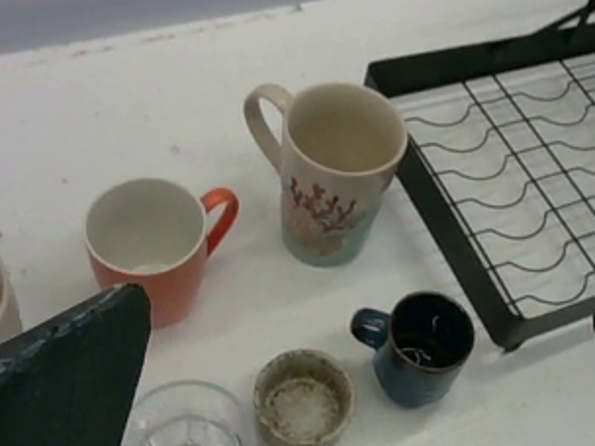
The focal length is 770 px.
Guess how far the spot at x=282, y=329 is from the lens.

~0.614 meters.

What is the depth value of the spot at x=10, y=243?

~0.640 meters.

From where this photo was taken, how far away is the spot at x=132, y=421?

~0.559 meters.

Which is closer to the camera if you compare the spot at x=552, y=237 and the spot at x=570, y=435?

The spot at x=570, y=435.

